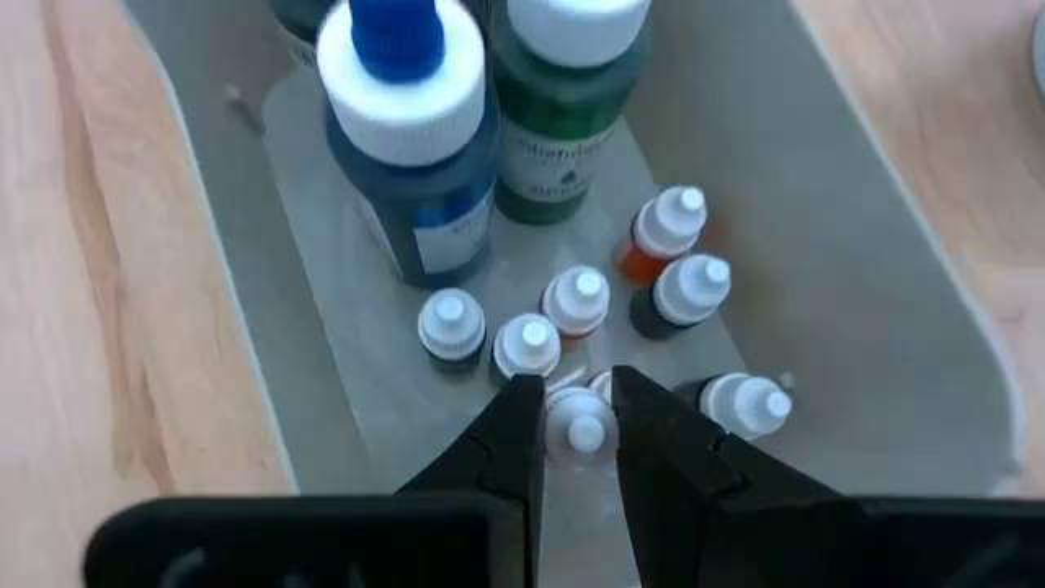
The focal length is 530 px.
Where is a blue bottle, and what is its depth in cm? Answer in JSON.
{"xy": [400, 57], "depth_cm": 8.0}
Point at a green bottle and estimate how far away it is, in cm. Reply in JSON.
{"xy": [567, 43], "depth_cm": 9.4}
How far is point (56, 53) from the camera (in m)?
0.183
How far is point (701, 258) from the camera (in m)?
0.141
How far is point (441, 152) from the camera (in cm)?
9.5
